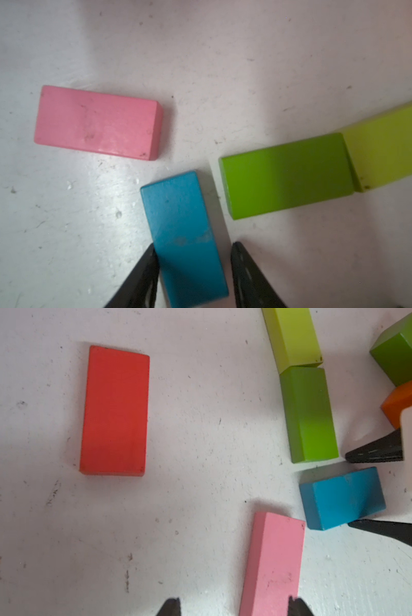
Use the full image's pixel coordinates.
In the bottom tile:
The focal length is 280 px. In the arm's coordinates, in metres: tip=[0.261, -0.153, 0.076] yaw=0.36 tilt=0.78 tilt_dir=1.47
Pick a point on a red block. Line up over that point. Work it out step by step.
Red block: pixel (116, 408)
Where the gripper would land: (184, 579)
Offset right in the picture ~ -0.041 m
Offset up in the picture ~ 0.081 m
Picture right, in the arm's axes = (cos(yaw), sin(yaw)) = (cos(0.36), sin(0.36)) = (0.936, 0.352)
Picture up, in the arm's axes = (-sin(yaw), cos(yaw)) = (-0.352, 0.936)
Move = offset right * picture right + offset up * picture up = -0.041 * (0.936, 0.352) + 0.081 * (-0.352, 0.936) = (-0.067, 0.061) m
New position = tip + move = (0.261, -0.153) + (-0.067, 0.061) = (0.194, -0.092) m
Distance to move = sqrt((-0.067)**2 + 0.061**2) = 0.091 m
Lined up to begin with (within 0.02 m)? 0.091 >= 0.02, so no
